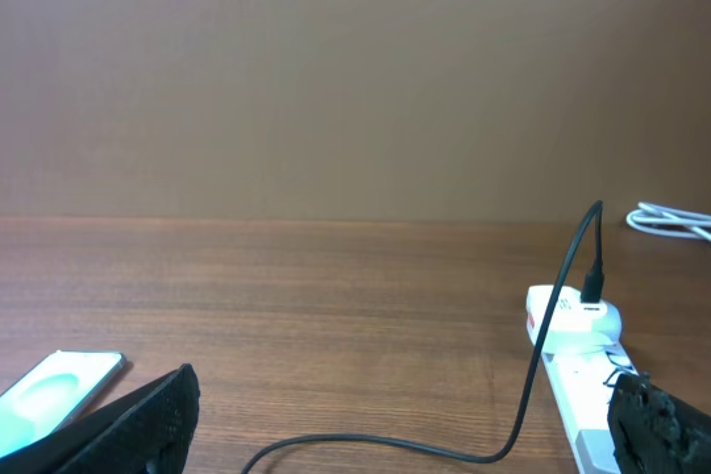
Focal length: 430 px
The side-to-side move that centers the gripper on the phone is 27.1 centimetres to the left.
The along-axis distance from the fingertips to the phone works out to 17.2 centimetres.
